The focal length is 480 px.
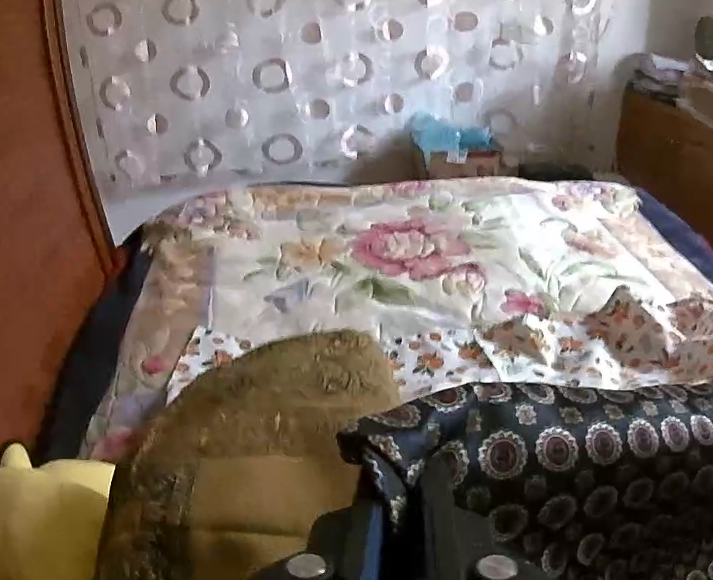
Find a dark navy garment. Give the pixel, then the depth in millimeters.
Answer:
[687,459], 134 millimeters

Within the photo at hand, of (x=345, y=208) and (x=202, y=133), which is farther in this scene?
(x=202, y=133)

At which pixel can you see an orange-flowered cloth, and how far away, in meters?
(610, 336), 0.721 meters

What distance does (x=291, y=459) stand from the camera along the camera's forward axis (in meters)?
0.238

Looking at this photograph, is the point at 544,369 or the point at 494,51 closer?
the point at 544,369

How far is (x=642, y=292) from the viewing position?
855 mm

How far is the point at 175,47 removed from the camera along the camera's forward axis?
1.522 meters

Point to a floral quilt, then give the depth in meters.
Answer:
(417,251), 1.001 meters

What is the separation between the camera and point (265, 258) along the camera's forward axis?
986mm

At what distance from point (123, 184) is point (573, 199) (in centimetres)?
165.1

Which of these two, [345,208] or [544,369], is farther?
[345,208]

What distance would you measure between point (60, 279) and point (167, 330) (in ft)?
0.827

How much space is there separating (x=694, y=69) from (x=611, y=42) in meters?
0.430

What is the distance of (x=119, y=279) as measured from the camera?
0.960 m

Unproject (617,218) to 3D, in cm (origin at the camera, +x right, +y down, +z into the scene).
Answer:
(68.0, -21.1, 112.6)

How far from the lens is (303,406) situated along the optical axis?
0.269 meters

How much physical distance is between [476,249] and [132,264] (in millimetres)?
762

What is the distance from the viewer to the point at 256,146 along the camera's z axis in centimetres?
178.4

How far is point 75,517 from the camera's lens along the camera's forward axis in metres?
0.293

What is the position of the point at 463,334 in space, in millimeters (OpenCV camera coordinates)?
(175, 72, 772)
